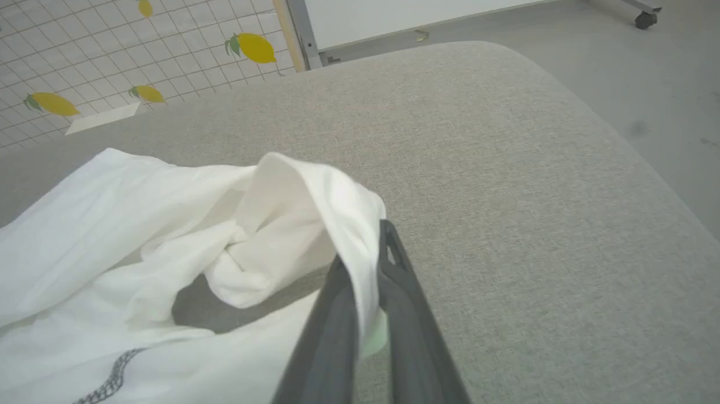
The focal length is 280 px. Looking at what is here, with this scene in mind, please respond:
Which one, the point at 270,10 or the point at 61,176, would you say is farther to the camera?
the point at 270,10

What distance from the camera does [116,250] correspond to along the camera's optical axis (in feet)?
0.622

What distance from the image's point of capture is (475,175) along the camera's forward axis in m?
0.224

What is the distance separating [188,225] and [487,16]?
4.527 ft

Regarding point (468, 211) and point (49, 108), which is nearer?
point (468, 211)

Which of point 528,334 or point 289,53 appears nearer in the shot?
point 528,334

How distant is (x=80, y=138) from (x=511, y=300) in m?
0.471

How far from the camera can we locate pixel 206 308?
0.646ft

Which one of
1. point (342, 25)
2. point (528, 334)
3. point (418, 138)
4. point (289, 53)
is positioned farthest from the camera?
point (342, 25)

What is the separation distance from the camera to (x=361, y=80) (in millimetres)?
316

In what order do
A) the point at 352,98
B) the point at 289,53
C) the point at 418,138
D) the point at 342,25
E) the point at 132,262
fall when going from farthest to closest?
the point at 342,25
the point at 289,53
the point at 352,98
the point at 418,138
the point at 132,262

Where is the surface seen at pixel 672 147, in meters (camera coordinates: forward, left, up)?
(0.692, -0.811, 0.142)

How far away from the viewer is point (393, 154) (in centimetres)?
24.0

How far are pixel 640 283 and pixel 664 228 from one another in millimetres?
55

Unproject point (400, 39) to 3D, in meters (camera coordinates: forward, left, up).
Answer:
(1.009, -0.148, 0.586)

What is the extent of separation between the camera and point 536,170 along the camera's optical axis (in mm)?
224

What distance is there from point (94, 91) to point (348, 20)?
77.2 cm

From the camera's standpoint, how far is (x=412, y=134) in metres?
0.252

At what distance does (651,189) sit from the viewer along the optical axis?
0.706ft

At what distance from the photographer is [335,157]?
0.796 ft

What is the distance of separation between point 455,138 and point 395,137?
5.2 centimetres

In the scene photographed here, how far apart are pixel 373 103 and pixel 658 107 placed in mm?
996

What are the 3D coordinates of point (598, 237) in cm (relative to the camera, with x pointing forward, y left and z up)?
(19.5, -16.8, -2.5)
